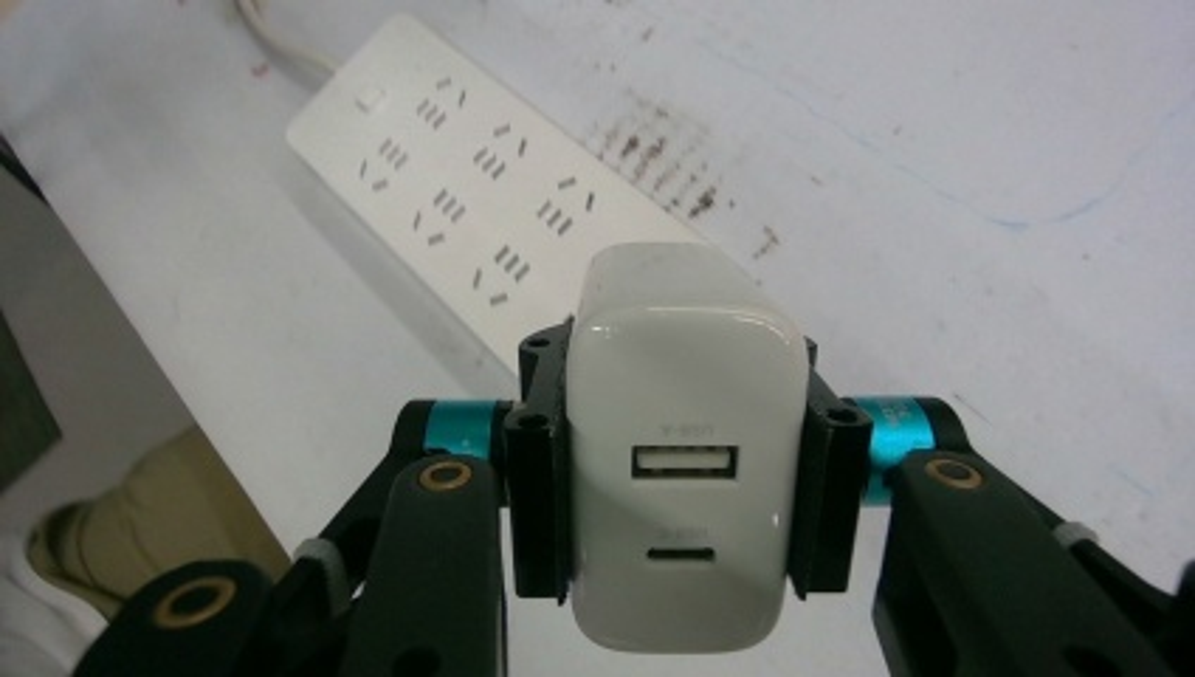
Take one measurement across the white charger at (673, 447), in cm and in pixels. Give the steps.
True size ≈ 2.9 cm
Edges: (573, 447), (796, 447)
Size in pixels = 796 - 573 = 223 px
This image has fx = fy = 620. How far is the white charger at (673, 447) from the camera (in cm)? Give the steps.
Depth = focal length × true size / size in pixels = 620 × 2.9 / 223 = 8.1 cm
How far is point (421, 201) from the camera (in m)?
0.265
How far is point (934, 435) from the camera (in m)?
0.084
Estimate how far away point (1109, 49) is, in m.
0.240
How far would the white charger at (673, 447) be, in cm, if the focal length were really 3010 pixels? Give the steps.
Depth = focal length × true size / size in pixels = 3010 × 2.9 / 223 = 39.1 cm
